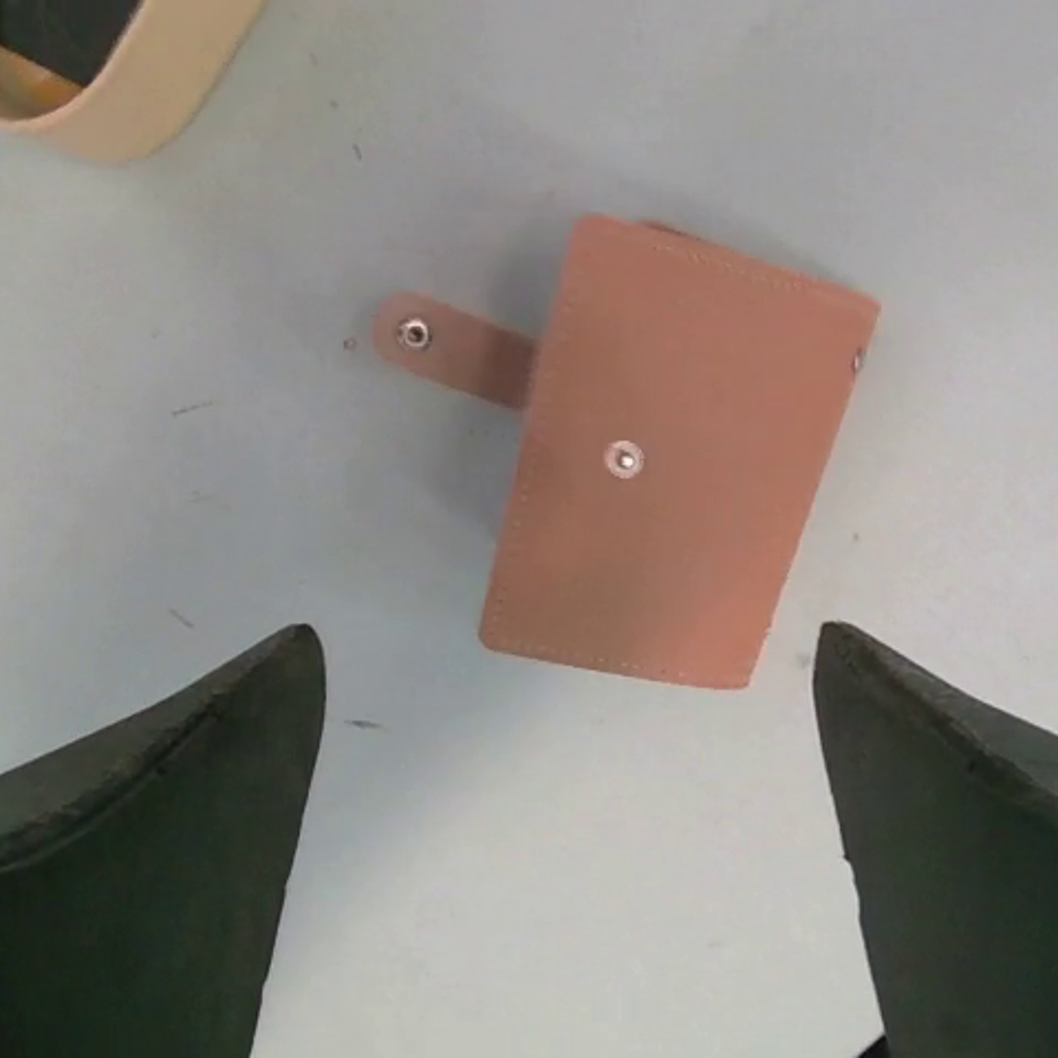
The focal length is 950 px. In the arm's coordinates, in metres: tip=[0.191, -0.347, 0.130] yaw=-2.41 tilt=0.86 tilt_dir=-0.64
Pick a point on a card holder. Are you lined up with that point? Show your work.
Card holder: pixel (679, 386)
Going straight down, the gripper lands at: (648, 591)
Error right in the picture ≈ 0.008 m
Error up in the picture ≈ 0.048 m
Picture right, in the arm's axes = (cos(yaw), sin(yaw)) = (cos(-2.41), sin(-2.41)) = (-0.744, -0.668)
Picture up, in the arm's axes = (-sin(yaw), cos(yaw)) = (0.668, -0.744)
Move = error right × picture right + error up × picture up = 0.008 × (-0.744, -0.668) + 0.048 × (0.668, -0.744) = (0.026, -0.041) m
Goal = tip + move = (0.191, -0.347) + (0.026, -0.041) = (0.217, -0.388) m
Length of the move = √(0.026² + (-0.041)²) = 0.049 m
Lined up (within 0.02 m)? 0.049 ≥ 0.02, so no
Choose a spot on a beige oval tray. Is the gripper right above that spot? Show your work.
Beige oval tray: pixel (115, 120)
Going straight down, the gripper lands at: (648, 591)
Error right in the picture ≈ -0.152 m
Error up in the picture ≈ 0.130 m
Picture right, in the arm's axes = (cos(yaw), sin(yaw)) = (cos(-2.41), sin(-2.41)) = (-0.744, -0.668)
Picture up, in the arm's axes = (-sin(yaw), cos(yaw)) = (0.668, -0.744)
Move = error right × picture right + error up × picture up = -0.152 × (-0.744, -0.668) + 0.130 × (0.668, -0.744) = (0.200, 0.005) m
Goal = tip + move = (0.191, -0.347) + (0.200, 0.005) = (0.391, -0.342) m
Length of the move = √(0.200² + 0.005²) = 0.200 m
Lined up (within 0.02 m)? 0.200 ≥ 0.02, so no
